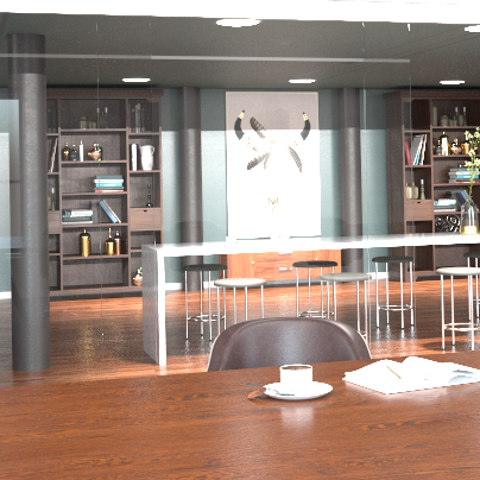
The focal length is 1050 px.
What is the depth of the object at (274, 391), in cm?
213.8
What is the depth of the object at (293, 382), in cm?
214.6
